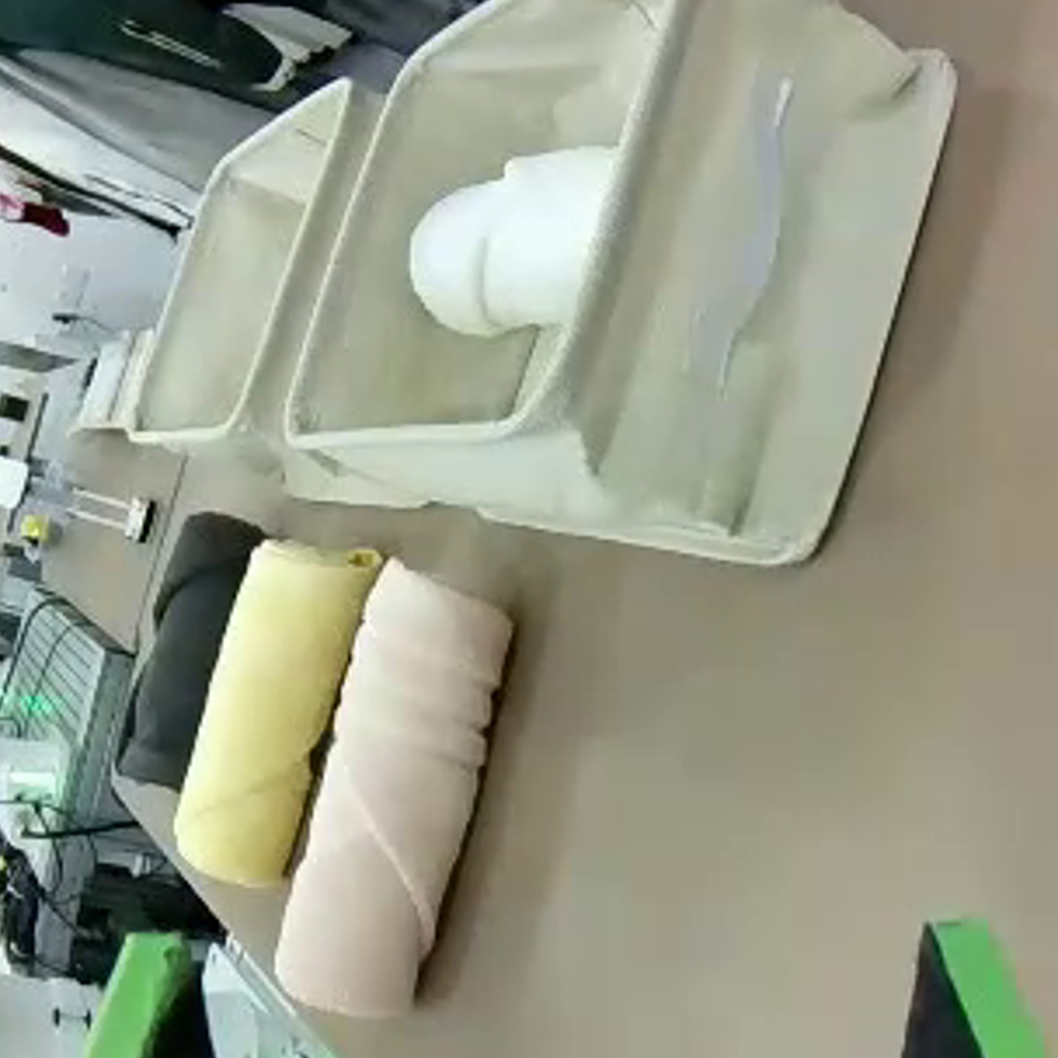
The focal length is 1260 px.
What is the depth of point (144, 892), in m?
2.199
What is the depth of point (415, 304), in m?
0.640
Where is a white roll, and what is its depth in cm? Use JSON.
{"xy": [398, 798], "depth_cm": 58.0}
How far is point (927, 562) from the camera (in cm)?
41.3
